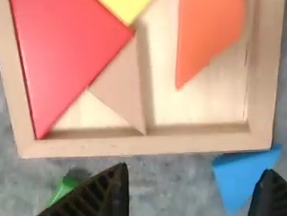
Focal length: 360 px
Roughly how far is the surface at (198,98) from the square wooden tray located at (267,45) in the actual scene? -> ~3.8 centimetres
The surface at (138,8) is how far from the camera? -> ~15.6 centimetres
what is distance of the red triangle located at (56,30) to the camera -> ~15.8 centimetres
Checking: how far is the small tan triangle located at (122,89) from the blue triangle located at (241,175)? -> ~7.4 centimetres
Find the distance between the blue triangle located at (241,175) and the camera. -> ~18.5 centimetres
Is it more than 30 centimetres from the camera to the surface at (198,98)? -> no
